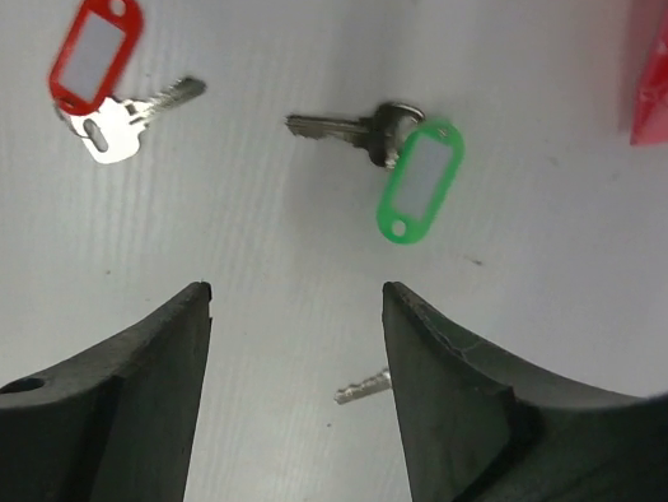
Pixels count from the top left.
the green-tagged key L/R of the fingertips:
Right.
the red tag located at <106, 29> horizontal side vs hand:
Left.
forward distance from the jaw tips along the gripper's axis to the green-tagged key:
6 cm.
